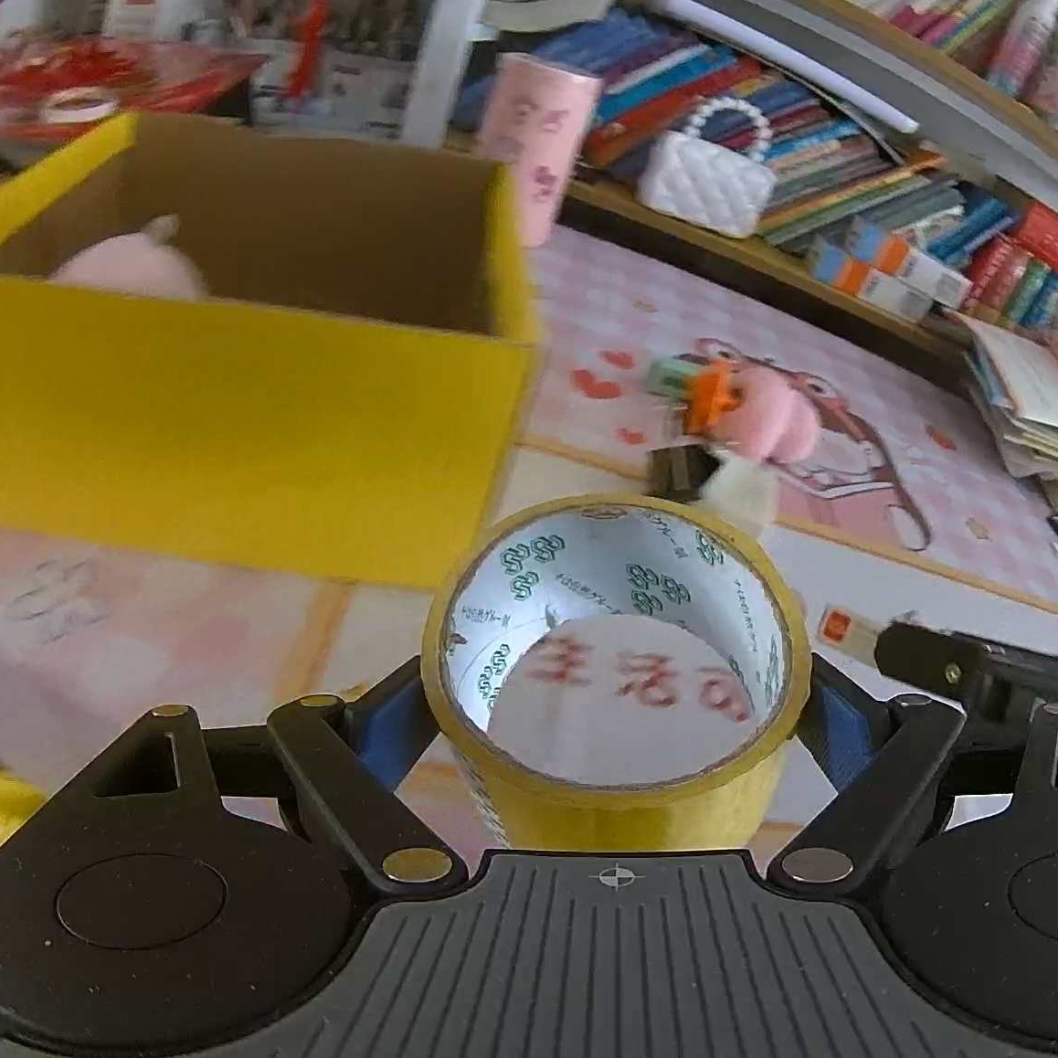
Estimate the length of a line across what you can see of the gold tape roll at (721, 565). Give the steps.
True size ≈ 6.6 cm
Edges: (421, 673), (809, 673)
Size in the image = 809 - 421 = 388 px
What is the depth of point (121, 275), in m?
0.192
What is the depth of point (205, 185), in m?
0.311
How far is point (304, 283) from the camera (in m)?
0.370
